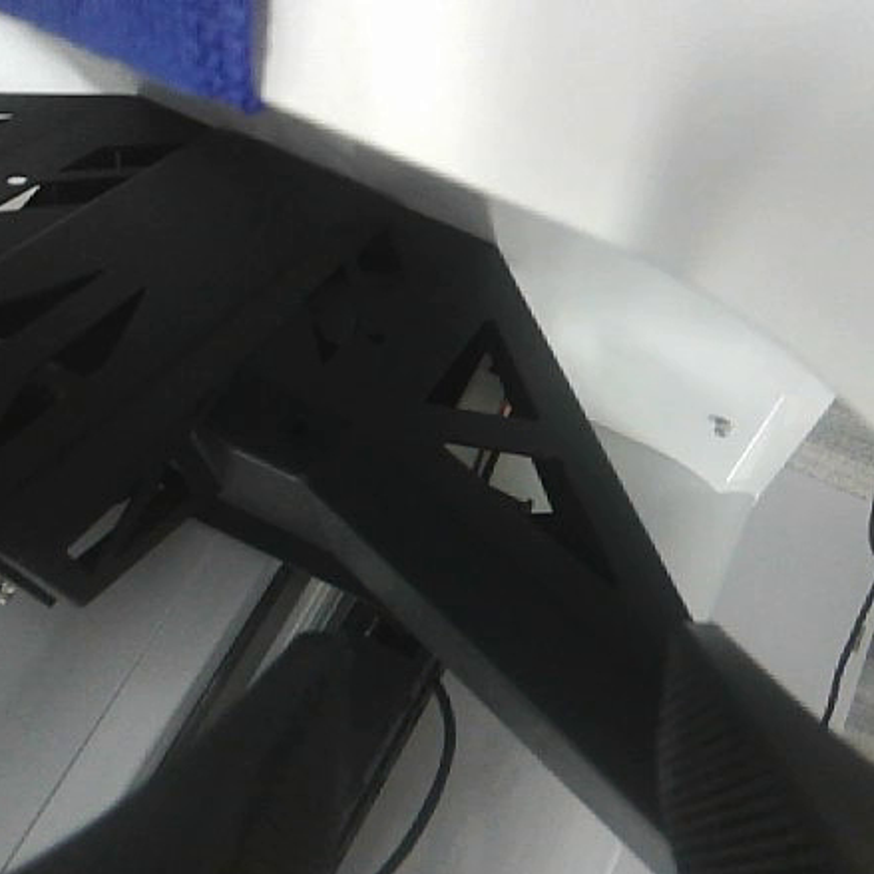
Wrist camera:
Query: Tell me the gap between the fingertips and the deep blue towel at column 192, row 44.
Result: My estimate: 80 mm.
